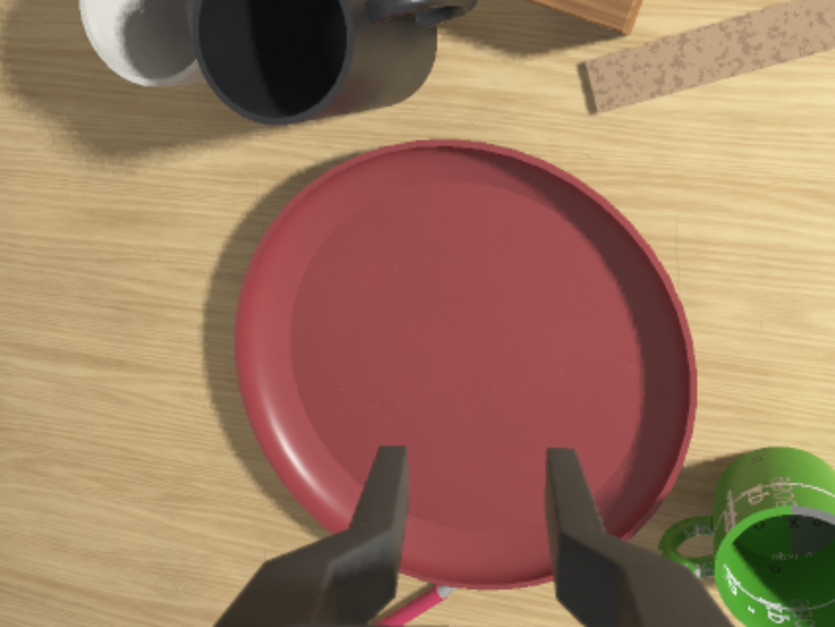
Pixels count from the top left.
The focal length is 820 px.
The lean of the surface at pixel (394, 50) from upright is 0°.
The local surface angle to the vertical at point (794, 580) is 2°.
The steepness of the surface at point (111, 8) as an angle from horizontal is 90°.
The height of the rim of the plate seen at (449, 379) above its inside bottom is 2.1 centimetres.
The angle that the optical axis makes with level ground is 65°.
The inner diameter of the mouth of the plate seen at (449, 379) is 24.7 centimetres.
